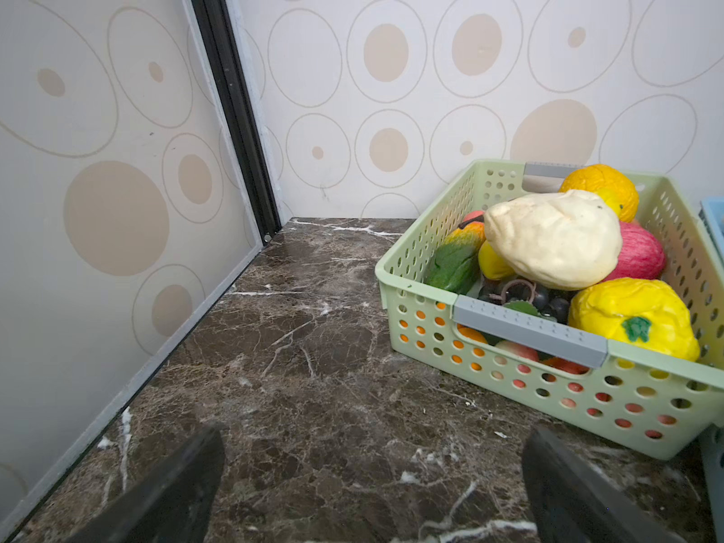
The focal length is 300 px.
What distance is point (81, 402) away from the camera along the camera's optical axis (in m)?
0.285

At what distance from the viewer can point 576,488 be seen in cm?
6.8

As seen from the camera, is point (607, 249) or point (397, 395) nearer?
point (607, 249)

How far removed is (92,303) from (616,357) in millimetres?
405

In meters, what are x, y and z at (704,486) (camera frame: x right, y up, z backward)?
(0.198, -0.115, -0.166)

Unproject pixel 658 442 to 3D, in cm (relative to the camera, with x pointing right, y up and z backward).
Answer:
(17.4, -9.3, -17.0)

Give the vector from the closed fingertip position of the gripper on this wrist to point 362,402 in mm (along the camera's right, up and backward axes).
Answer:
(-2, -43, -139)

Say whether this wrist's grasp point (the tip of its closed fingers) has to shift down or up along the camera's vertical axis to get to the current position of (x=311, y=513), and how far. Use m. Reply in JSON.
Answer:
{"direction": "down", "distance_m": 0.083}

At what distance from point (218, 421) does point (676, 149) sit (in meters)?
0.592

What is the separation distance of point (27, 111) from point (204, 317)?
8.08 inches

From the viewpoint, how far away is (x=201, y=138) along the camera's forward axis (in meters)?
0.412

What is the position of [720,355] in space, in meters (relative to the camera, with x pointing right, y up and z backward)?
(0.200, -0.044, -0.161)

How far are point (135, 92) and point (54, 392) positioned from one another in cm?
27.7

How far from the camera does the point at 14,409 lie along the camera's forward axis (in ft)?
0.790

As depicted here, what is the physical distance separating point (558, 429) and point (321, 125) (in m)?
0.440

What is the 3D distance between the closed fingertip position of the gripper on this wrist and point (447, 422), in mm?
142

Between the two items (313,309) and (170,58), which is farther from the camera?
(170,58)

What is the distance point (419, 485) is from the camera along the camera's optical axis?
18.5cm

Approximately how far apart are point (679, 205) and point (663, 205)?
0.115 ft

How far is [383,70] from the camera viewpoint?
401 mm

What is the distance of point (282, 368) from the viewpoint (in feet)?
0.881

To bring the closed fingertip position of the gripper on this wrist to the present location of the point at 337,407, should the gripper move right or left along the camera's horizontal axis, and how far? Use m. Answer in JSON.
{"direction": "left", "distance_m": 0.021}

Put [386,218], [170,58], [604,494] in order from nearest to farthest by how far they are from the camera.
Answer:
1. [604,494]
2. [170,58]
3. [386,218]

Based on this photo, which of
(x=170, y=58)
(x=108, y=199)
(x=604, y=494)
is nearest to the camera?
(x=604, y=494)

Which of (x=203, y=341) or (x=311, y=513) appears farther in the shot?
(x=203, y=341)

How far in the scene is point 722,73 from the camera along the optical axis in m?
0.331

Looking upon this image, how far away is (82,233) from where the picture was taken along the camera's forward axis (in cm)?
28.0
